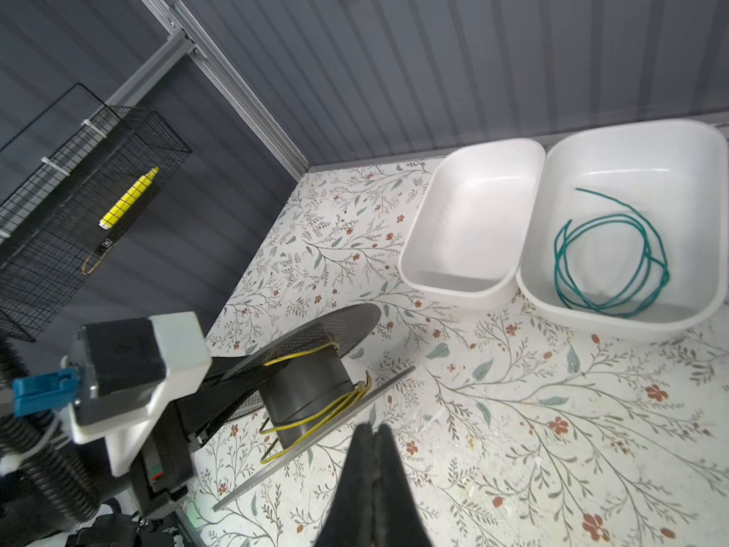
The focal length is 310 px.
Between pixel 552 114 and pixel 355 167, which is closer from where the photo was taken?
pixel 552 114

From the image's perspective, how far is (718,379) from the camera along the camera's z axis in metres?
0.264

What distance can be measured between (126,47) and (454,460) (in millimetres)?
860

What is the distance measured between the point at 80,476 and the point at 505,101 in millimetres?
634

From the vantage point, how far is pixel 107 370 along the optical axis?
0.125 m

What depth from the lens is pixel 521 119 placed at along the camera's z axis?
515 mm

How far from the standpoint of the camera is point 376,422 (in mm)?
411

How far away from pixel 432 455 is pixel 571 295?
0.240m

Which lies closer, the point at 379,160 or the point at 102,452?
the point at 102,452

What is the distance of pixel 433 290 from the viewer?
1.267ft

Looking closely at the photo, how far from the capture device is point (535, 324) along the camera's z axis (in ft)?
1.201

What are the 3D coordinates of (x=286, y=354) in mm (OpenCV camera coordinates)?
(-62, 60, 247)

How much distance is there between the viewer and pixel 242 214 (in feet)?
2.662

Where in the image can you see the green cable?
[615,310]

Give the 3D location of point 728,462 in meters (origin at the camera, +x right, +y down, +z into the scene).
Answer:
(0.294, 0.142, 0.240)

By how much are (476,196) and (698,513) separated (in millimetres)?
405

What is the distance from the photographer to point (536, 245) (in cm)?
37.0

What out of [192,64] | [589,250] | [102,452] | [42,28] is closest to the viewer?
[102,452]
